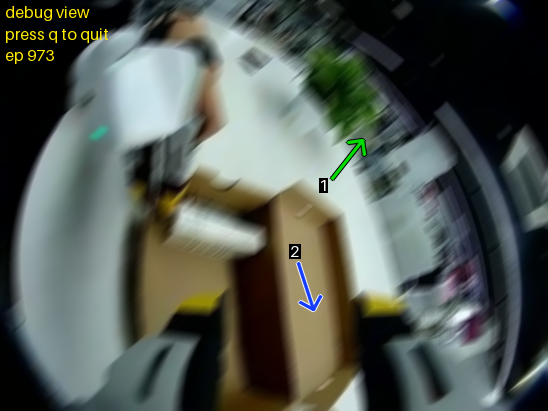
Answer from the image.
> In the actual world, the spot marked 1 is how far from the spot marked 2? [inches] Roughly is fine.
202
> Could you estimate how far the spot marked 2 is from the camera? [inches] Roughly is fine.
10
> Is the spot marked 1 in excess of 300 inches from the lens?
No.
